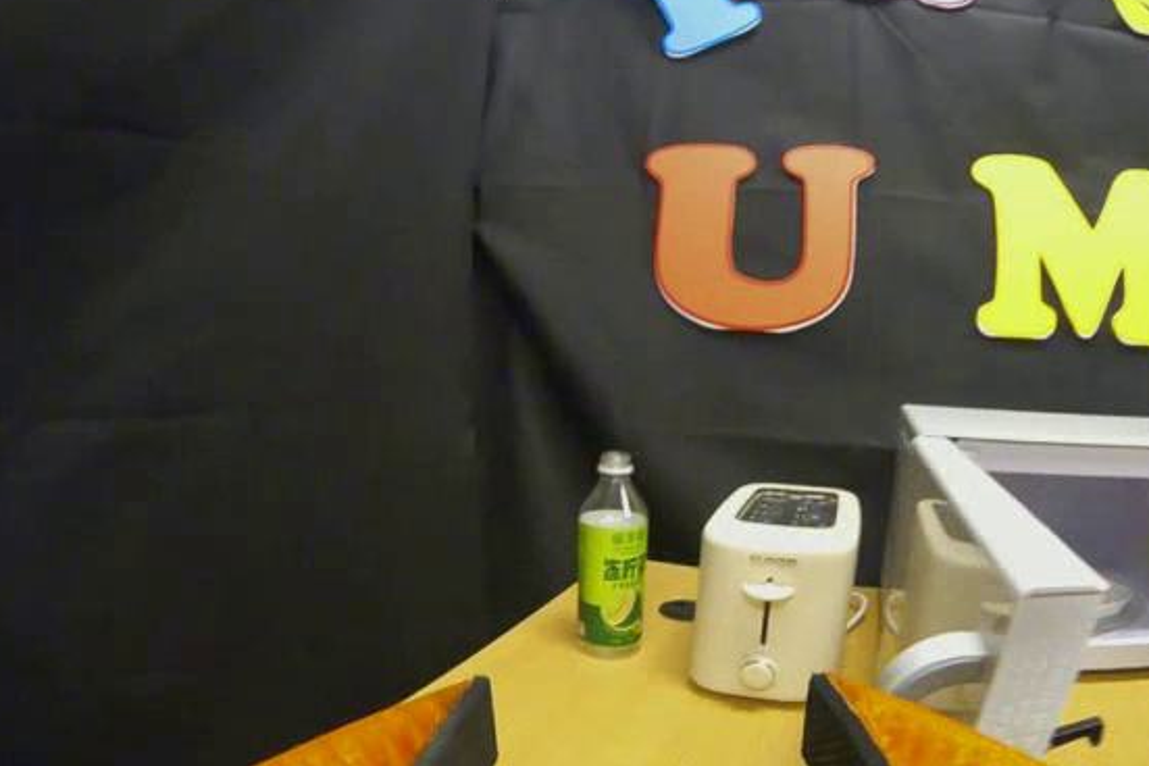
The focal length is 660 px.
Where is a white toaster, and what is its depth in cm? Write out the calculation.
Location: (777, 544)
Edges: (699, 585), (851, 598)
Apparent size = sqrt((851 - 699)**2 + (598 - 585)**2) = 153 px
True size ~ 11.5 cm
Distance = focal length * true size / apparent size = 660 * 11.5 / 153 = 49.6 cm
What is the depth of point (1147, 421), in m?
0.606
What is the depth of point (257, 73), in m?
0.594
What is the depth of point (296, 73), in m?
0.637
